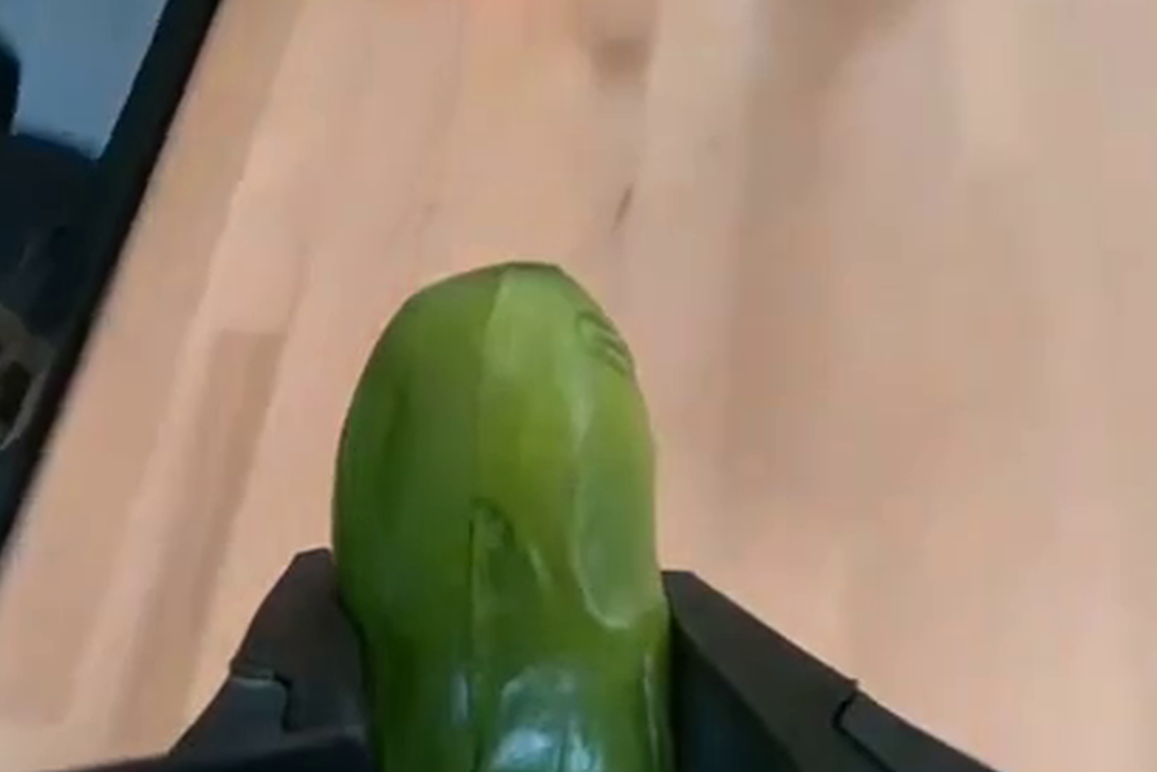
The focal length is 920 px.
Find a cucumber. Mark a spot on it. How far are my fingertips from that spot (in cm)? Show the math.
Where the fingertips would meet: pixel (557, 621), depth ≈ 10.9 cm
Cucumber: pixel (490, 501), depth ≈ 7.9 cm
Forward = object depth - fingertip depth = 7.9 - 10.9 = -3.0 cm
Right of the fingertips ≈ -0.9 cm
Down from the fingertips ≈ -1.5 cm
Distance = sqrt(forward^2 + right^2 + down^2) = sqrt((-3.0)^2 + (-0.9)^2 + (-1.5)^2) = 3.5 cm
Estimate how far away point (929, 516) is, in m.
0.338
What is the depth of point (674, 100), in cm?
42.7
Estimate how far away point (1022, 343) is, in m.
0.359
